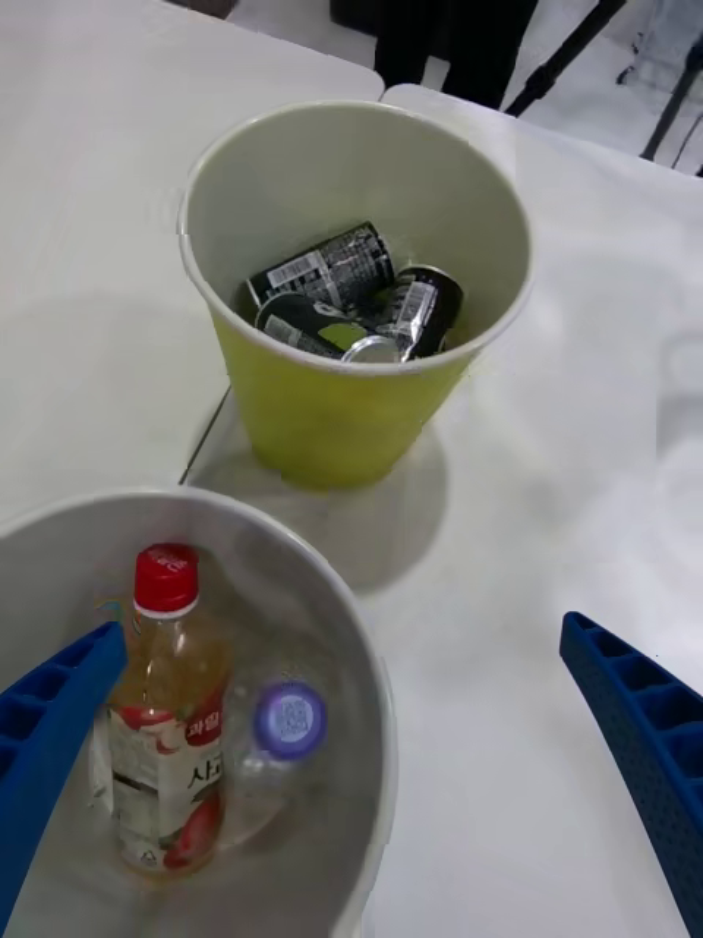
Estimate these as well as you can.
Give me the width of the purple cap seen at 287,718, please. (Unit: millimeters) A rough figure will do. 30 millimeters
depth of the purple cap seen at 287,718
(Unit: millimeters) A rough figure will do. 239 millimeters
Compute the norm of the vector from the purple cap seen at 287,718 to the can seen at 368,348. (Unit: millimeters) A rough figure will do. 200 millimeters
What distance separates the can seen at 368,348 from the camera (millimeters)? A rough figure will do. 330 millimeters
